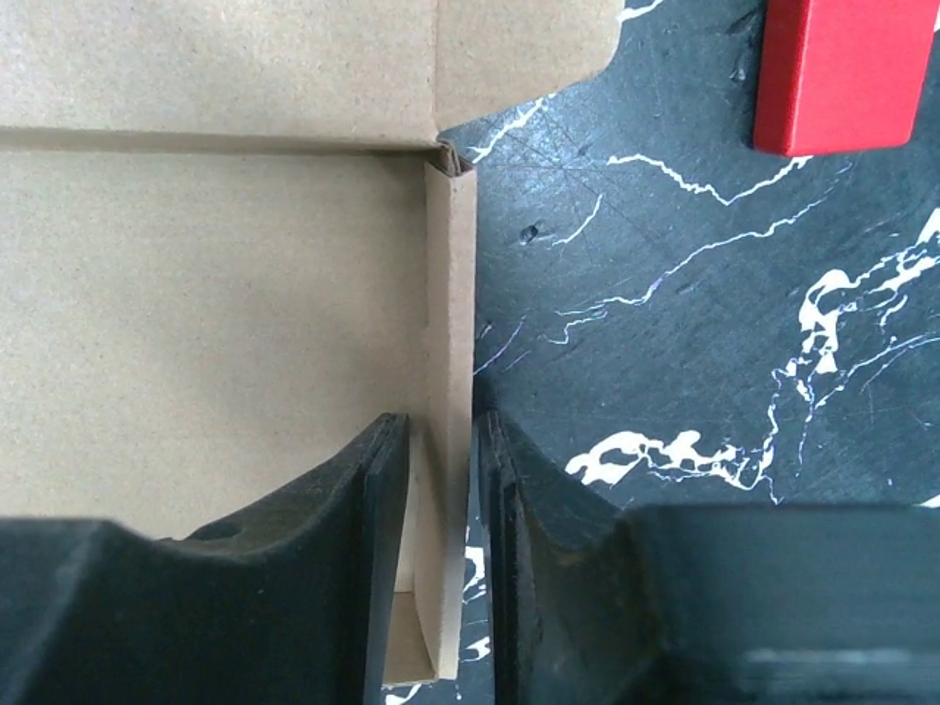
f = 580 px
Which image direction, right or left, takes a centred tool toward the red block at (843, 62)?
Right.
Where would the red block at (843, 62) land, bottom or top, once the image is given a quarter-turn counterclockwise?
Top.
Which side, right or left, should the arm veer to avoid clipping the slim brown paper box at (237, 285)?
Right.
